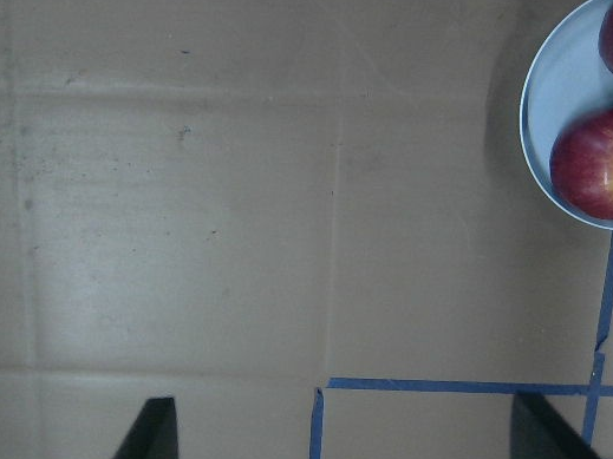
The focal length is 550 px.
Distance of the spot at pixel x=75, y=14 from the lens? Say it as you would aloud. Forty-one centimetres.
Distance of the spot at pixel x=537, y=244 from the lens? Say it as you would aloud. Forty-six centimetres.
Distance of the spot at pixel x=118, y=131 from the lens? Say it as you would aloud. Forty-three centimetres.
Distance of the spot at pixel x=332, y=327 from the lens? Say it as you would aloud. Forty-seven centimetres.
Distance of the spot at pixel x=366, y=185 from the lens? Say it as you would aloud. Forty-four centimetres.
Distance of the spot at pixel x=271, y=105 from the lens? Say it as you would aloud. Forty-three centimetres.
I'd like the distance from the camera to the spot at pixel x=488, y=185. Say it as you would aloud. Forty-four centimetres.
